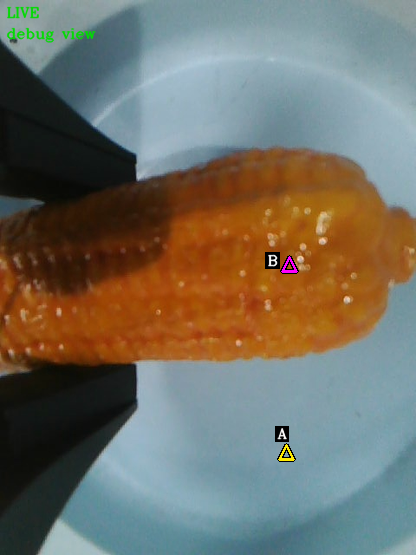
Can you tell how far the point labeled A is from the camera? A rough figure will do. Roughly 5 inches
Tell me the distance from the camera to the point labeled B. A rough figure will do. Roughly 3 inches
